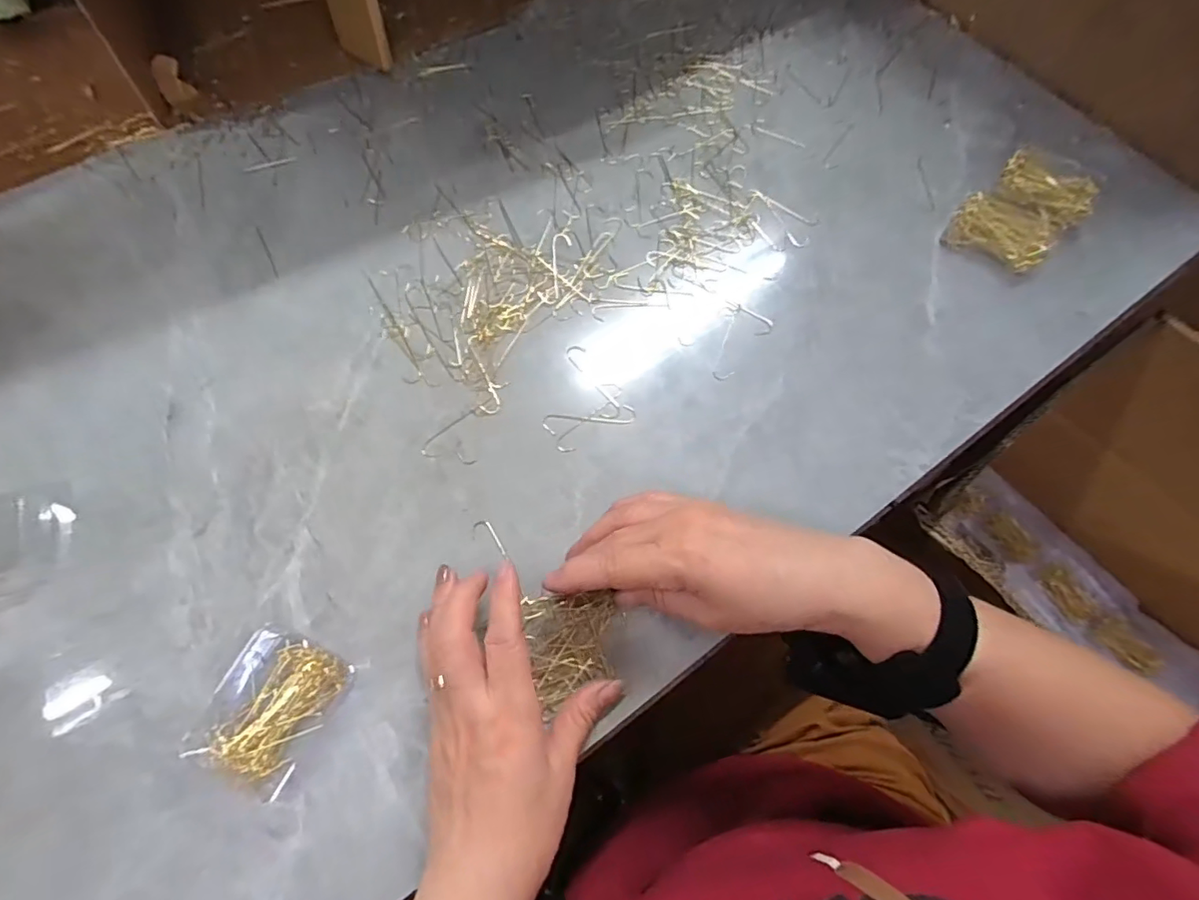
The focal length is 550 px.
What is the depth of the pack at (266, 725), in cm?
30.4
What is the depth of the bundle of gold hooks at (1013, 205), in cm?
44.4
